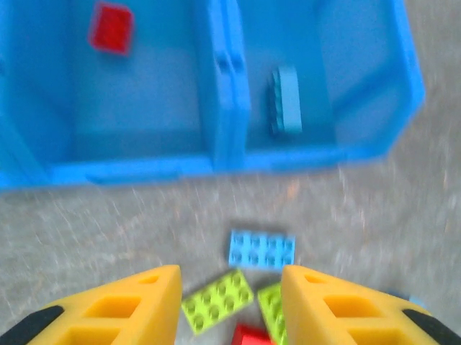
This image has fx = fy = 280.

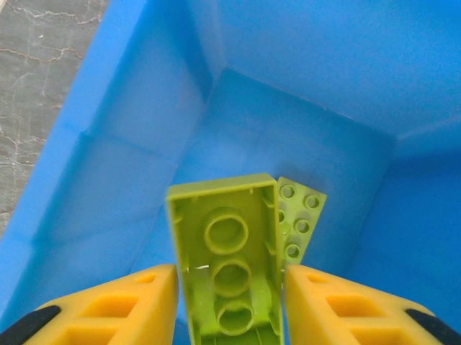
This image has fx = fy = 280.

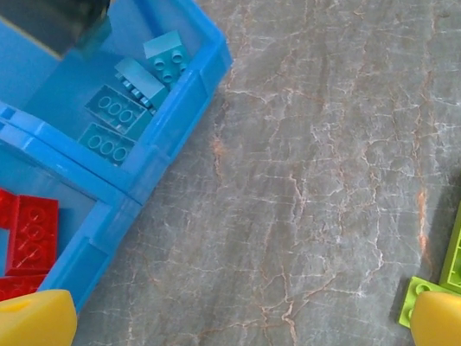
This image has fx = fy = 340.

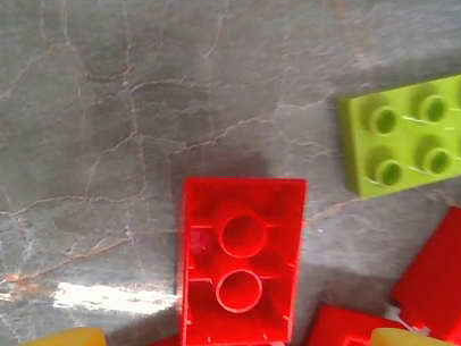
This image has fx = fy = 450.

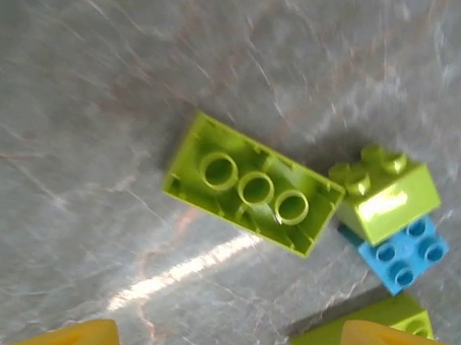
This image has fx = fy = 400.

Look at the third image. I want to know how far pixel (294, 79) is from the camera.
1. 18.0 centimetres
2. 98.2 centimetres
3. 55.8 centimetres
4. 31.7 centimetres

4

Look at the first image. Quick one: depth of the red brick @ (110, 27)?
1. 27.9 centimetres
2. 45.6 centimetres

1

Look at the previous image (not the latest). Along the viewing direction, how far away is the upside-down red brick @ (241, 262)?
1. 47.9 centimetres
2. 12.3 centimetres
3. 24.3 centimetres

2

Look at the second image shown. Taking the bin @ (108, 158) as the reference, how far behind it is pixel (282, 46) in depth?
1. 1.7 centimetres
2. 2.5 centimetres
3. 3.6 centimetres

3

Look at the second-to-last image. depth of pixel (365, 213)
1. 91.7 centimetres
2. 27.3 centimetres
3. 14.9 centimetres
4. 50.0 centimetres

3

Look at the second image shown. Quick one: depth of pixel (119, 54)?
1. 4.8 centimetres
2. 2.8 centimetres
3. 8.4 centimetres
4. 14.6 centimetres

3

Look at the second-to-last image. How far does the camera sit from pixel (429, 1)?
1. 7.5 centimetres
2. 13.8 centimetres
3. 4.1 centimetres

2

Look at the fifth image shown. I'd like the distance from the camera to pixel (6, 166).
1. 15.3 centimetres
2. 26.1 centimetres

1

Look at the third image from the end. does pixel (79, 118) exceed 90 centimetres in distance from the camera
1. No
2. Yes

1

